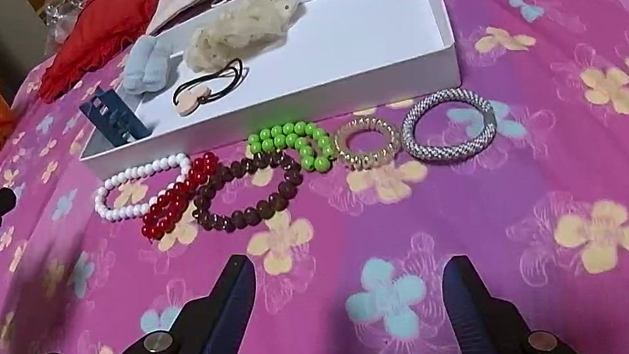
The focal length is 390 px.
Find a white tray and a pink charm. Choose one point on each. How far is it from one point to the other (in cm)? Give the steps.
White tray: pixel (369, 39), depth: about 31.1 cm
Pink charm: pixel (188, 102), depth: about 33.6 cm
Gap in the image plane: about 16.9 cm
Depth gap = 33.6 - 31.1 = 2.5 cm
Total distance = sqrt(gap in the image plane^2 + depth gap^2) = sqrt(16.9^2 + 2.5^2) = 17.1 cm
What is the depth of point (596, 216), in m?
0.157
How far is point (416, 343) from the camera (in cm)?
15.4
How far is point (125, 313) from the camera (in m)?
0.218
